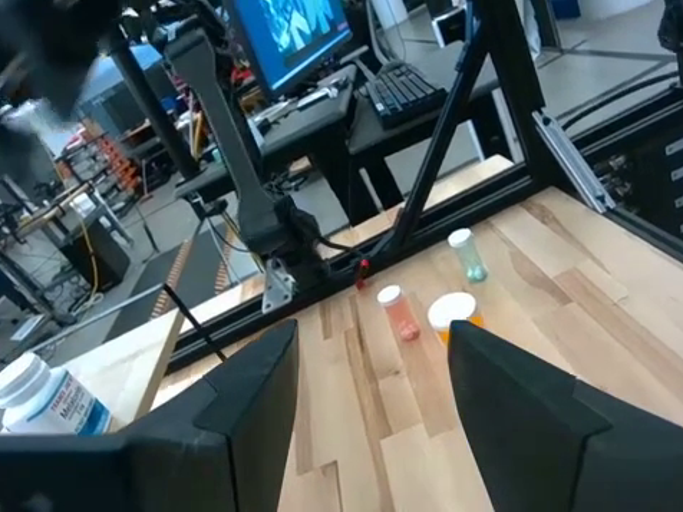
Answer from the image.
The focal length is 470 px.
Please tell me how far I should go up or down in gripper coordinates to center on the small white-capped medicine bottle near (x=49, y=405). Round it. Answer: 16 cm down
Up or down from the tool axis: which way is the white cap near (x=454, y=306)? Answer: down
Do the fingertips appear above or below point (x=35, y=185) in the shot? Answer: below
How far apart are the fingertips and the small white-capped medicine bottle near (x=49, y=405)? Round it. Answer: 32 cm
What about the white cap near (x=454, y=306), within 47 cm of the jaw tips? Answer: yep
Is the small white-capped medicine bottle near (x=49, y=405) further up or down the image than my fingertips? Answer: down
